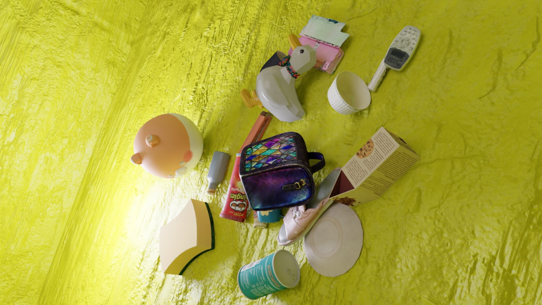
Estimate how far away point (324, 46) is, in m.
1.214
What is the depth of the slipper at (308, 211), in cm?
103.5
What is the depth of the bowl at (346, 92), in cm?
103.6
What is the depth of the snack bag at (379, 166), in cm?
91.3
